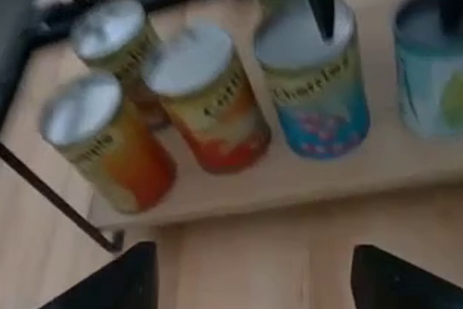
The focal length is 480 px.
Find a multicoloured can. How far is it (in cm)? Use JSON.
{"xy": [95, 130], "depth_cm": 32.6}
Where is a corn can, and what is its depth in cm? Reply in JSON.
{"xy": [194, 71], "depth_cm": 32.7}
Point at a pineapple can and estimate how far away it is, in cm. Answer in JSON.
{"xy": [447, 62], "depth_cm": 28.9}
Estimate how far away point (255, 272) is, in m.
0.39
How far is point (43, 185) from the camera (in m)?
0.36
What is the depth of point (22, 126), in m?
0.61
